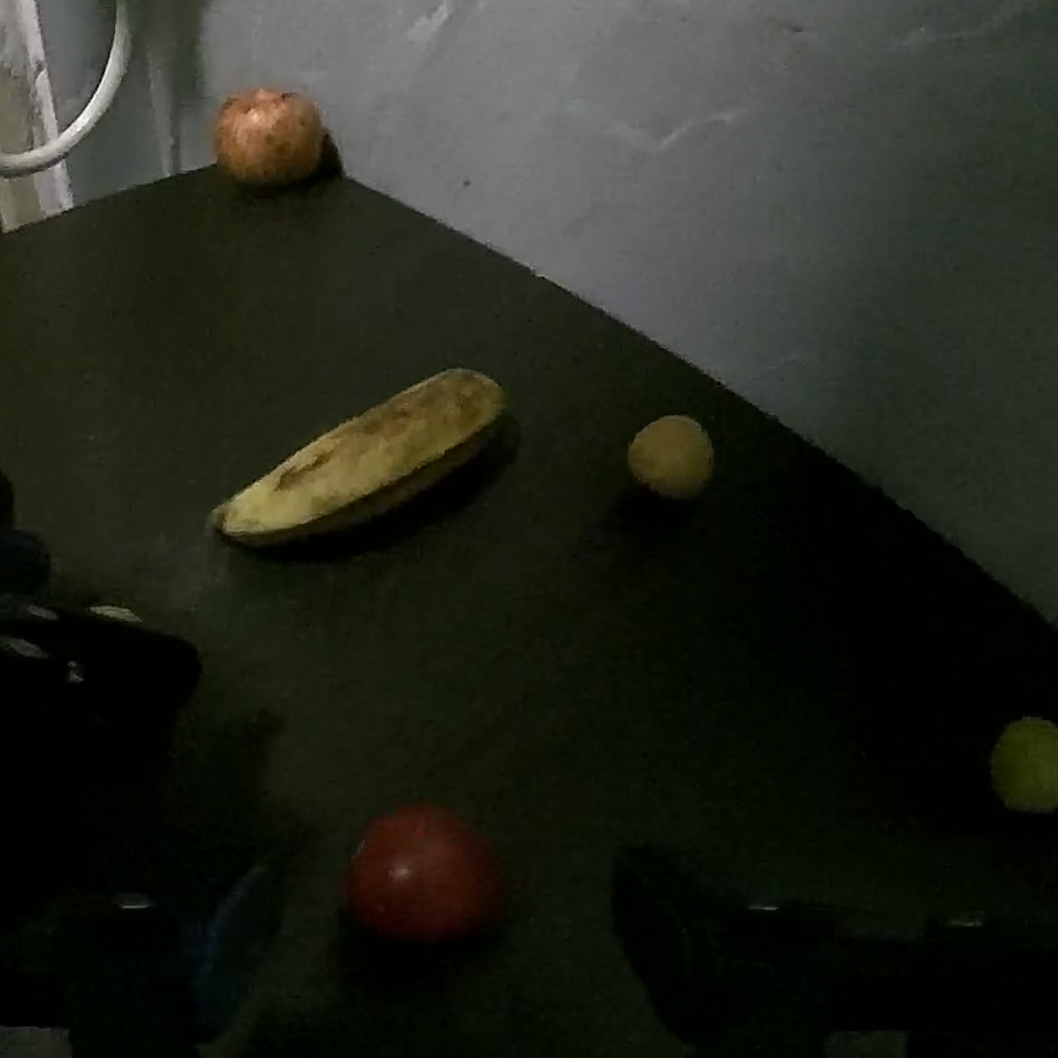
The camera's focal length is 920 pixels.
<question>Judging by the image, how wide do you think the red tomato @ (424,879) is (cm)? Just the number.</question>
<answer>3.0</answer>
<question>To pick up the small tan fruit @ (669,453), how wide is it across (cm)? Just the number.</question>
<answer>2.7</answer>
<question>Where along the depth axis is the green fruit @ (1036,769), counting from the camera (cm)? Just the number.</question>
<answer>19.5</answer>
